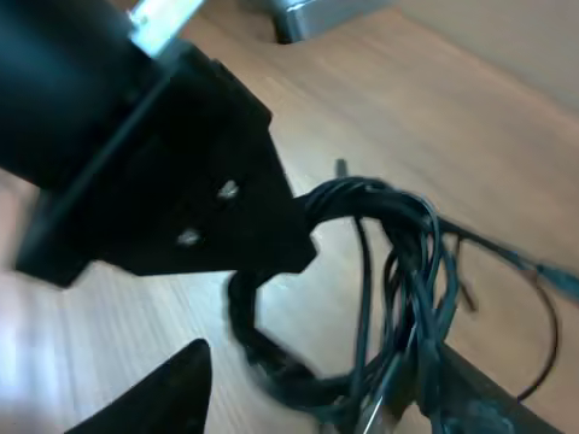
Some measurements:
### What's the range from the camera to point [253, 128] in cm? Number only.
10

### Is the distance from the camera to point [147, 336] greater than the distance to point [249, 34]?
Nope

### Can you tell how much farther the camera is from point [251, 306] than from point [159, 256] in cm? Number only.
5

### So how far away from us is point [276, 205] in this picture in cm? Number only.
14

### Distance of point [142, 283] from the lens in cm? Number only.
37

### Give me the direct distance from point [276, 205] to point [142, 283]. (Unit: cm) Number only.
27

